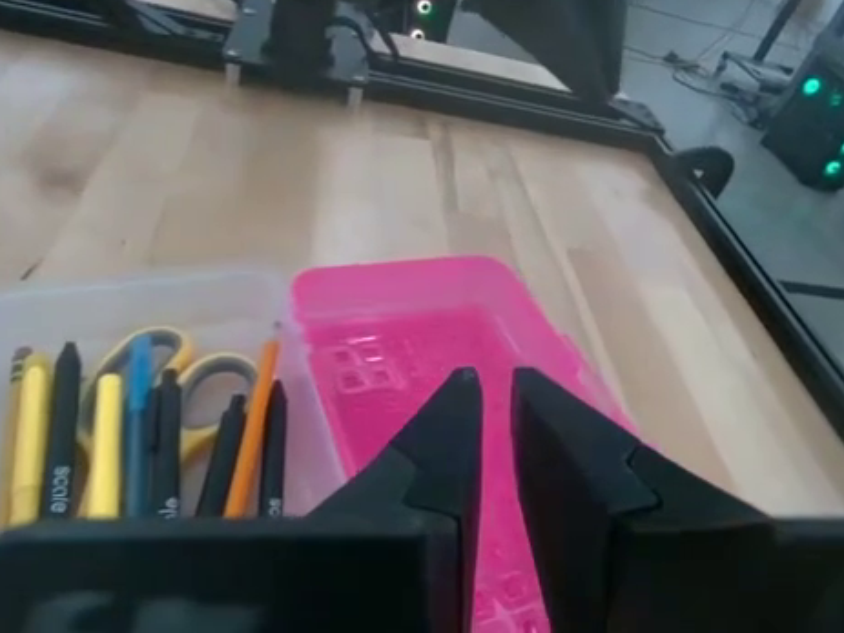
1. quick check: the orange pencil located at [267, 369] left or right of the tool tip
From what I can see, left.
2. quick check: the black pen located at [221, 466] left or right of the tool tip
From what I can see, left.
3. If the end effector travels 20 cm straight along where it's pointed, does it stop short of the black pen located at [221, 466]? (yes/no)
No
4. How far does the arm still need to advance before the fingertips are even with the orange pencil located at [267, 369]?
Looks like 15 cm.
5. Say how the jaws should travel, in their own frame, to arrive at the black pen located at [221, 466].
The hand-frame displacement from the fingertips to the black pen located at [221, 466] is 10 cm to the left, 9 cm down and 11 cm forward.
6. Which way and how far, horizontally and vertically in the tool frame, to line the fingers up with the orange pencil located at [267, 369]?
The gripper should go 9 cm to the left and 7 cm down.
